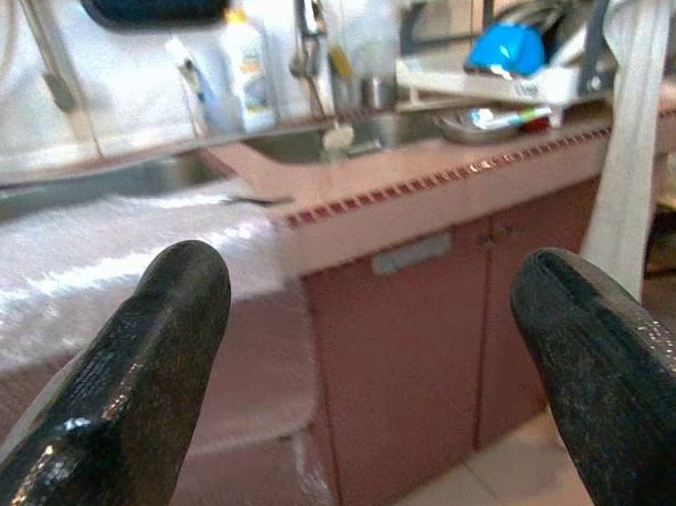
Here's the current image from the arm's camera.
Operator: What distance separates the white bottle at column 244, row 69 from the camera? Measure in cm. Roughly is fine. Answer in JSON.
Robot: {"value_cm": 91}
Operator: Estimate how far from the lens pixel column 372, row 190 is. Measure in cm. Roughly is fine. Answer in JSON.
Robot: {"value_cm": 58}
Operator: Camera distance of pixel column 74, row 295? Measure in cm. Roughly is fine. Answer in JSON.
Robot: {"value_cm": 42}
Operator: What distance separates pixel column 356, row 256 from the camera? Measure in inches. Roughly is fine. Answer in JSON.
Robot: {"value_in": 23}
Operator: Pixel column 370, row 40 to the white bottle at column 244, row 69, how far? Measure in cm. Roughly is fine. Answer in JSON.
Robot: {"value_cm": 34}
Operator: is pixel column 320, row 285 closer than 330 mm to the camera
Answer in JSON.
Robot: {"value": false}
